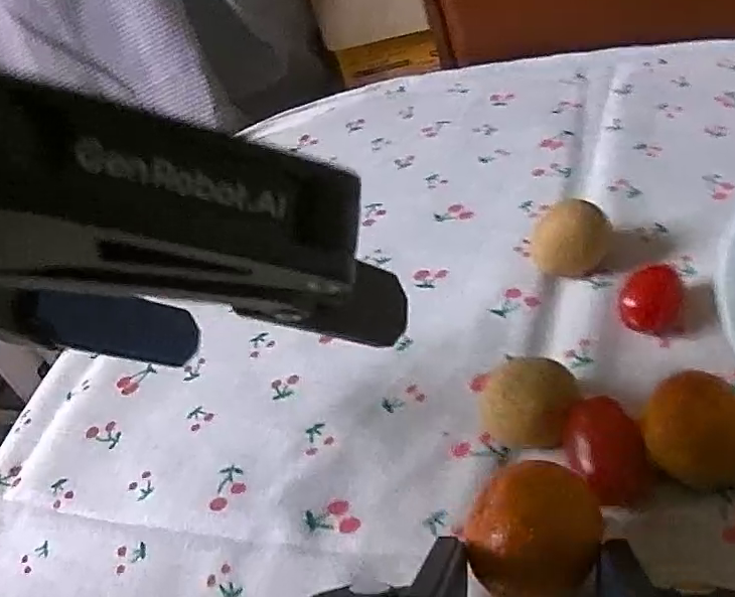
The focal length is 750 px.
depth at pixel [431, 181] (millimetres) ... 347
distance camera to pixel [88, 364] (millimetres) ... 322
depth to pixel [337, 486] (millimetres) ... 218
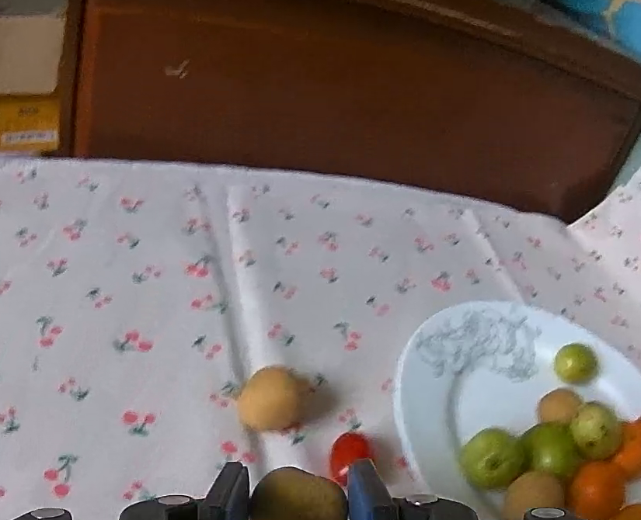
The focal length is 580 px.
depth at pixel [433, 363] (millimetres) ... 285
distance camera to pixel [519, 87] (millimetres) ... 397
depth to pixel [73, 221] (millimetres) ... 311
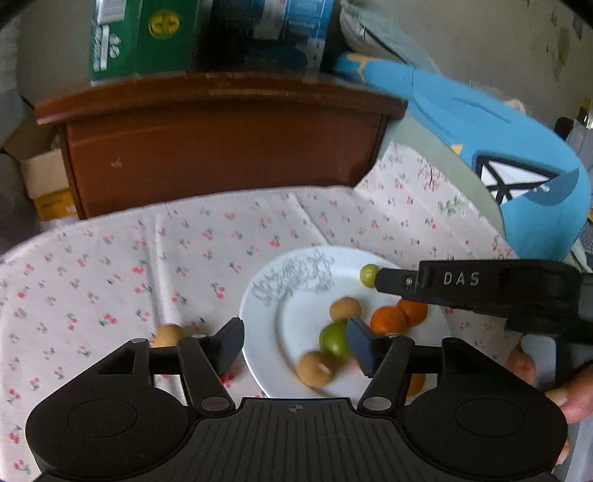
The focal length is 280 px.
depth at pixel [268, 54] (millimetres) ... 421
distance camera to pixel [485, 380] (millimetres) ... 61
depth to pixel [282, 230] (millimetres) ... 330
